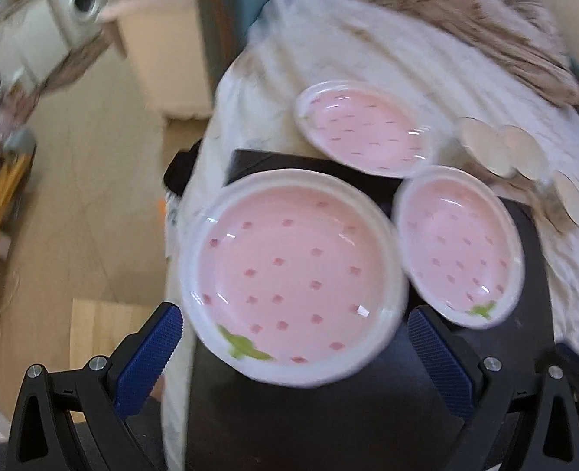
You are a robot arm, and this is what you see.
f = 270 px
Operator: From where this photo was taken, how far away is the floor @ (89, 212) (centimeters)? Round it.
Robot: 75 cm
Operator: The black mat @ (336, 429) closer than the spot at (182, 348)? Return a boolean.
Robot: true
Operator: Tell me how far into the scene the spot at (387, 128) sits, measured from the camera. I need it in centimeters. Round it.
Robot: 34 cm
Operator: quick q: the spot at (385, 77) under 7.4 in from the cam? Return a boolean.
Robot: false
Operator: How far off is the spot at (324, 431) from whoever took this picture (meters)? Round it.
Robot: 0.19 m
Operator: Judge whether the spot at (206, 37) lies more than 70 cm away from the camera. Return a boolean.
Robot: false
